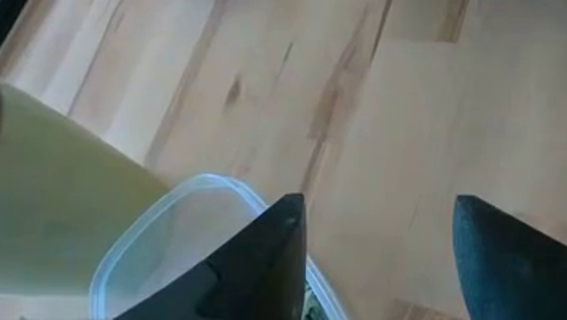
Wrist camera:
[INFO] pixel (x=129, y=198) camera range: 27.3 cm
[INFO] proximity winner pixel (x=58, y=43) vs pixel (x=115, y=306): pixel (x=115, y=306)
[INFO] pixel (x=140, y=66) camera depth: 36.7 cm
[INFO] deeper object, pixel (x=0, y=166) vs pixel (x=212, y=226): pixel (x=212, y=226)
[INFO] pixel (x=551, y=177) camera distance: 20.7 cm
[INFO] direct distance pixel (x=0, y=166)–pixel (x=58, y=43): 25.2 cm
